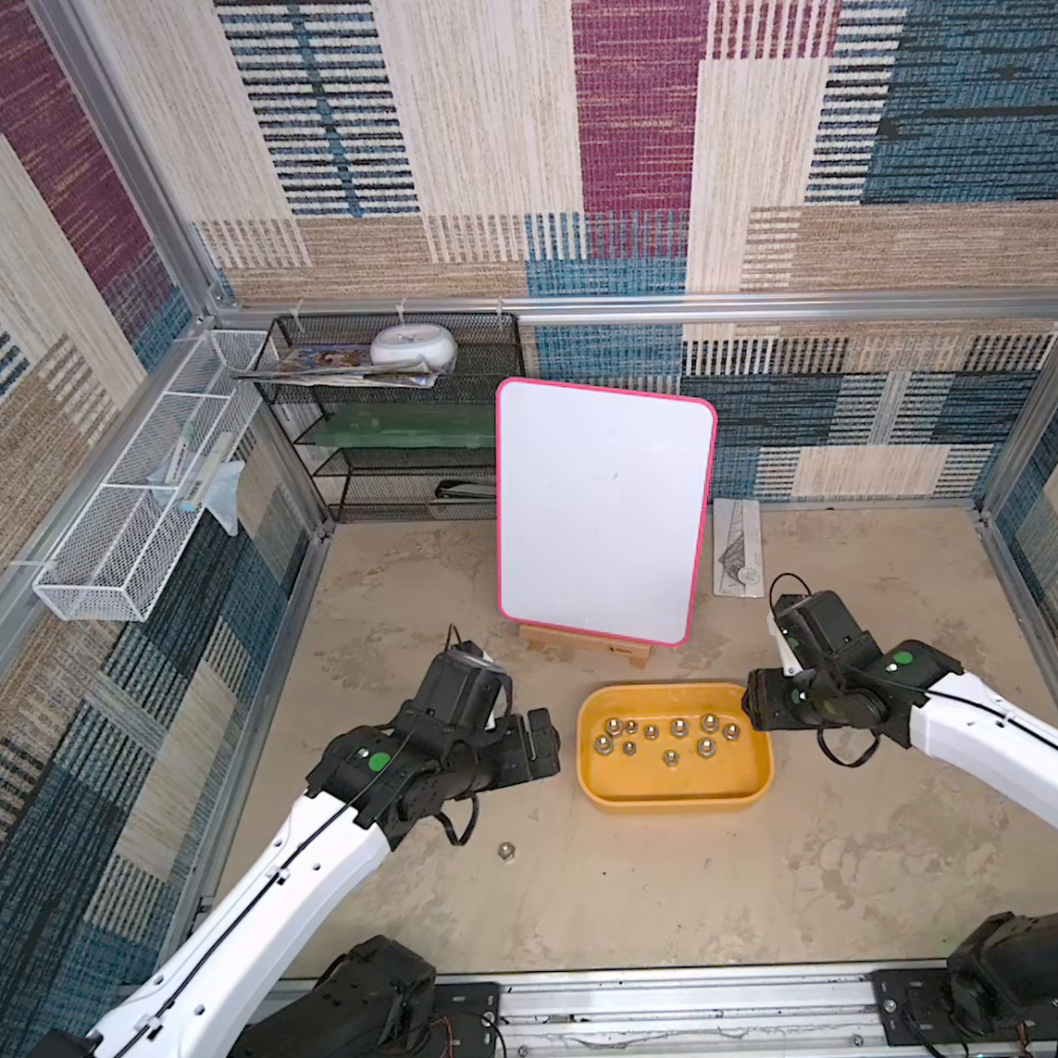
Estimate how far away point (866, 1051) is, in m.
0.734
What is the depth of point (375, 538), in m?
1.191
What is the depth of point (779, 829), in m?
0.882
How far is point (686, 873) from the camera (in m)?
0.853
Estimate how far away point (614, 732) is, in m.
0.957
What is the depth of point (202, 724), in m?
0.926
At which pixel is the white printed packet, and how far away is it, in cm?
(738, 519), 120.4 cm
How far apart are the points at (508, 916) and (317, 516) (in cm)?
76.4
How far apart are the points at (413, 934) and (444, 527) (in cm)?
63.7
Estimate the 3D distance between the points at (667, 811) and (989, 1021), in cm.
39.1
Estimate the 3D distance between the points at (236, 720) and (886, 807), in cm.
90.5
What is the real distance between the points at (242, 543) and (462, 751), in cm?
63.9
